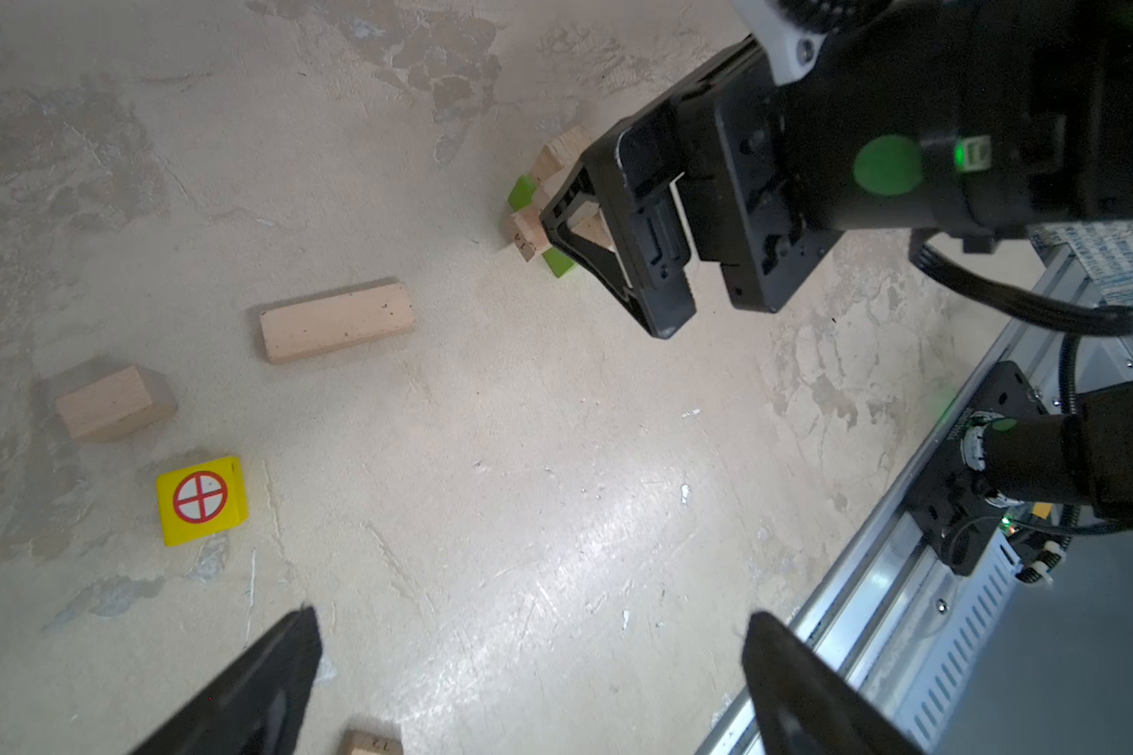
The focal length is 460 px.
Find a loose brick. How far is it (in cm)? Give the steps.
Pixel: (335, 320)
Edges: (331, 297), (343, 347)
Size in pixels = √((343 - 331)² + (347 - 297)²) = 51 px
Actual size ≈ 2.6 cm
Distance from the camera = focal length · actual size / size in pixels = 460 · 2.6 / 51 = 23.5 cm
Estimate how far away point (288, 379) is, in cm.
24.6
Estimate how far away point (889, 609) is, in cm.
33.8
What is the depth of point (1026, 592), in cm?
38.2
